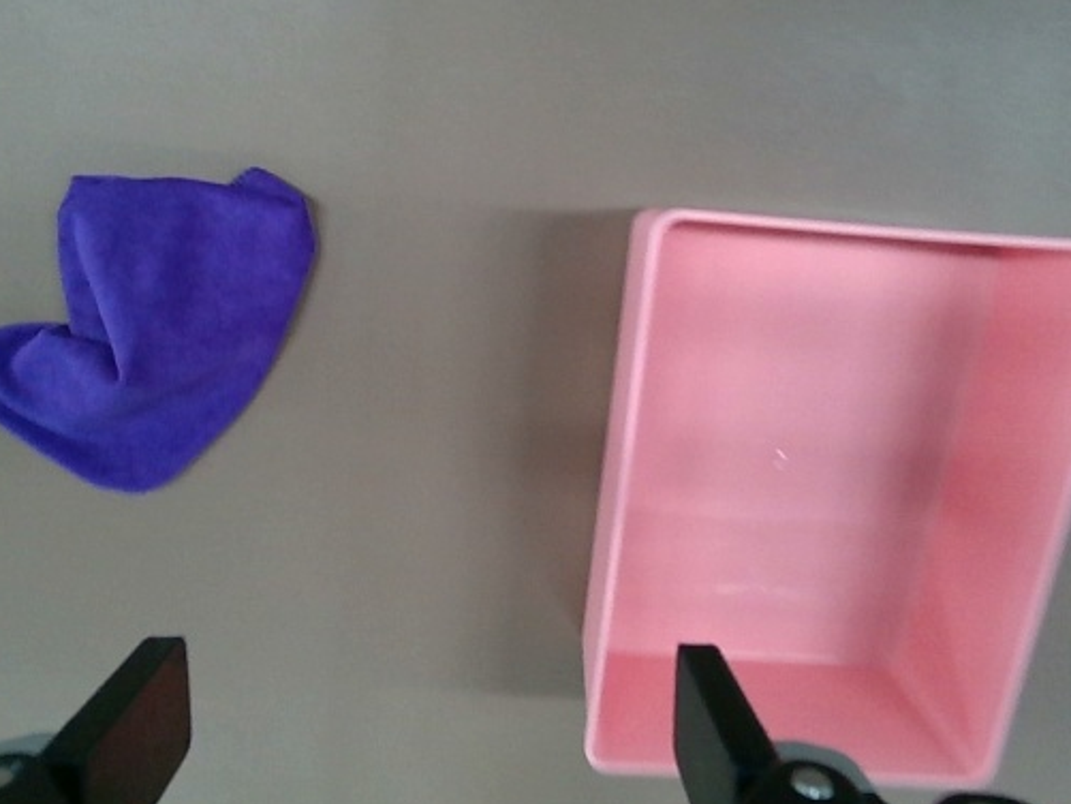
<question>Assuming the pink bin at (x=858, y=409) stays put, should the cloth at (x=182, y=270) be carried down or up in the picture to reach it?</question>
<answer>Down</answer>
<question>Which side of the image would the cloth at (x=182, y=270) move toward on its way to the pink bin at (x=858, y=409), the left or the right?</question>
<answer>Right</answer>
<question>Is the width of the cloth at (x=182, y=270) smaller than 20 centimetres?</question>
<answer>Yes</answer>
